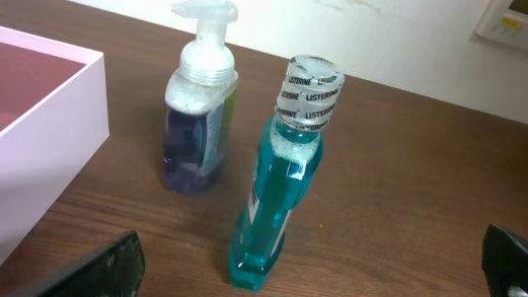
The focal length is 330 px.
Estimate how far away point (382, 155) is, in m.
0.447
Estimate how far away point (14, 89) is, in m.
0.306
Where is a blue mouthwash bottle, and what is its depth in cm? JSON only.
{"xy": [290, 148], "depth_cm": 18.5}
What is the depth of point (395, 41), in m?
0.597
